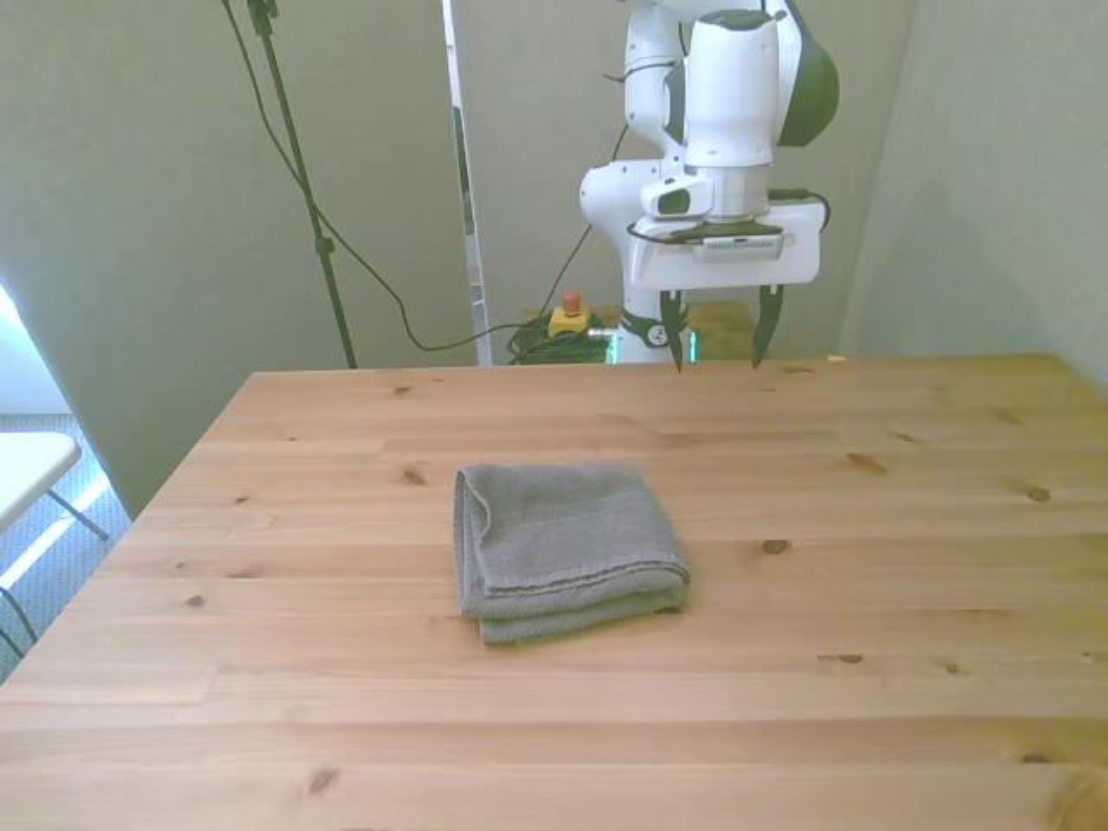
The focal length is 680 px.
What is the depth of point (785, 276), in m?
0.711
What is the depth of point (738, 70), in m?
0.602
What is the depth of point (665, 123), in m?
0.708
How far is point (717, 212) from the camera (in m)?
0.660
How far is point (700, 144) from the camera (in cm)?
64.9
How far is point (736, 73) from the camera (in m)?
0.604
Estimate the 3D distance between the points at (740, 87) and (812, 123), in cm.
13.7
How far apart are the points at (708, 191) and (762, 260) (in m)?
0.101
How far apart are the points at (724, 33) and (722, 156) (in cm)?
10.1
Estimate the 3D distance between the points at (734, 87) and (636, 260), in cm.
18.0
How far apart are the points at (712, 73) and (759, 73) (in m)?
0.041
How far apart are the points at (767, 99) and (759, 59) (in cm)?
3.5
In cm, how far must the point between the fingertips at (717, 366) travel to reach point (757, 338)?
5.4
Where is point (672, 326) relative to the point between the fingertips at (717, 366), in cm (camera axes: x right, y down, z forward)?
-5.7, -4.1, -3.3
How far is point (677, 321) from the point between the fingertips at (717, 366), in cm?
7.8
